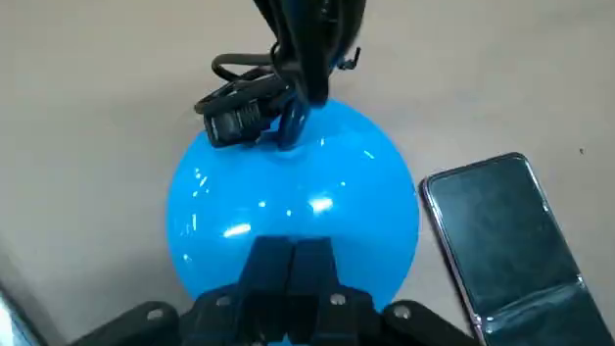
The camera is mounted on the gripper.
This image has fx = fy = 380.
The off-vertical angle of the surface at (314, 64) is 27°.
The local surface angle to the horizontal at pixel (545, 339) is 1°.
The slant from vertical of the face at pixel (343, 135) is 83°.
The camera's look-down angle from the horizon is 75°.
